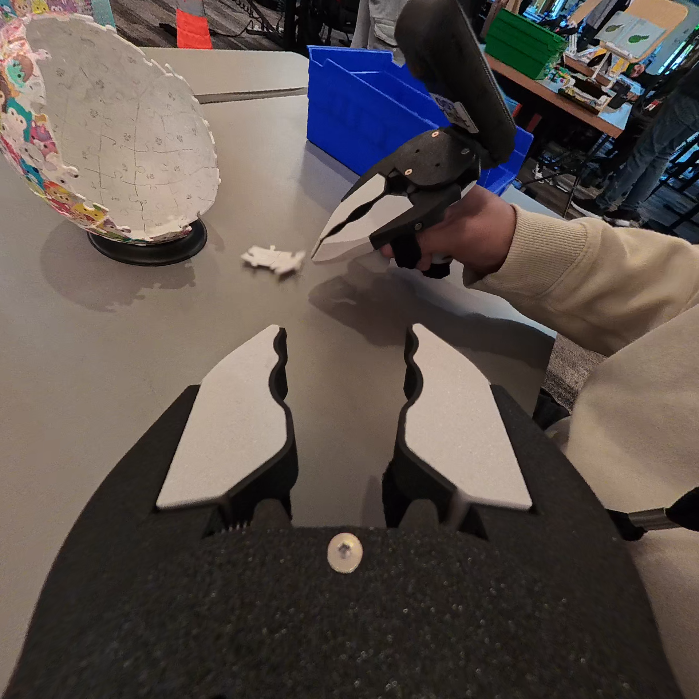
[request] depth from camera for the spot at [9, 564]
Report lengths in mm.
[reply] Approximately 135 mm.
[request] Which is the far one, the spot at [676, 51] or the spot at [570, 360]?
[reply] The spot at [676, 51] is more distant.
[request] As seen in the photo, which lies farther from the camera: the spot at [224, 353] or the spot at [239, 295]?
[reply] the spot at [239, 295]
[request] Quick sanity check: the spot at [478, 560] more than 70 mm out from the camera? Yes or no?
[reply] No.
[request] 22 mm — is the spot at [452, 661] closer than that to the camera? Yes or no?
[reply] No.
